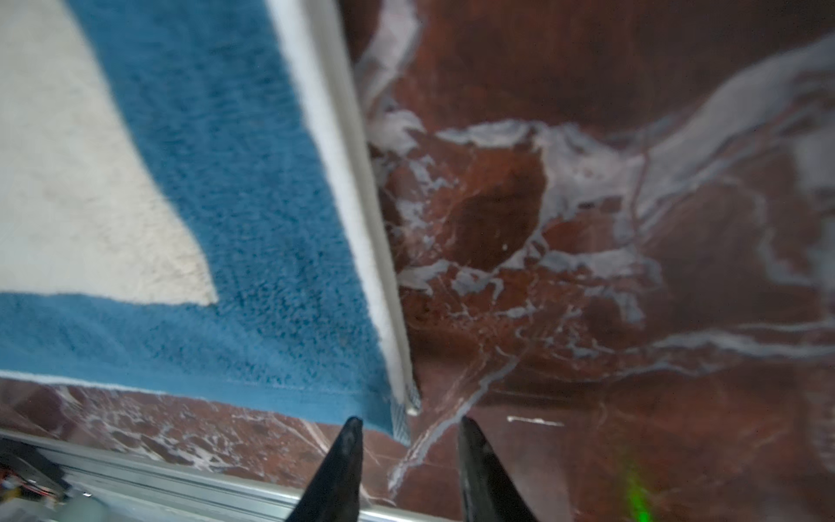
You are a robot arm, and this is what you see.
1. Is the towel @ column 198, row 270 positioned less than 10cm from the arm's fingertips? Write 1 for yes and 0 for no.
1
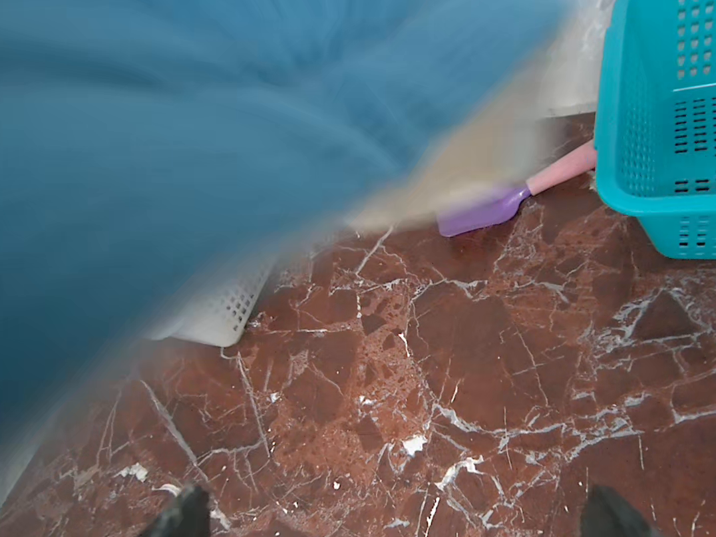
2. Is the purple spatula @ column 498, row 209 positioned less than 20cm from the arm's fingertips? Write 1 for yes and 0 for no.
0
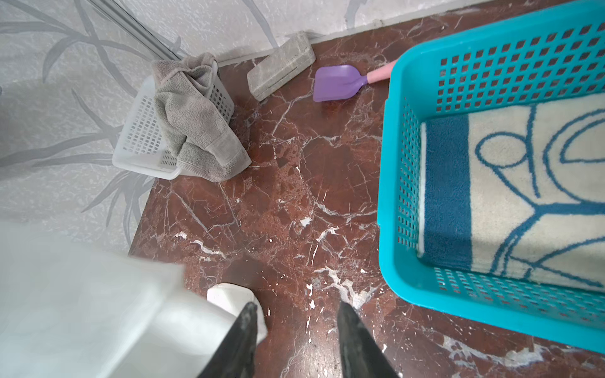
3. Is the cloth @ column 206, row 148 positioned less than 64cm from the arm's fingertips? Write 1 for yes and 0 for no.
1
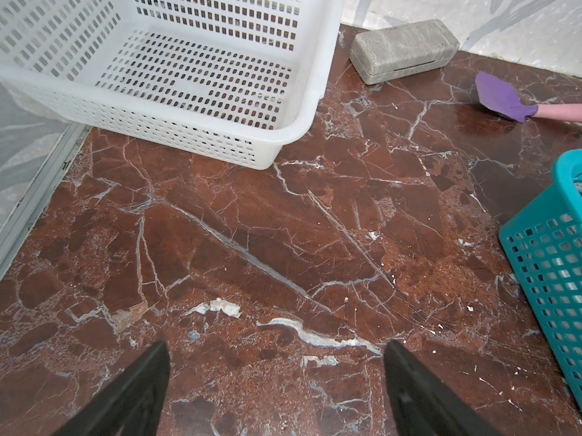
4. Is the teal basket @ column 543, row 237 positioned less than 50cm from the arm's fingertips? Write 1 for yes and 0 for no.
1
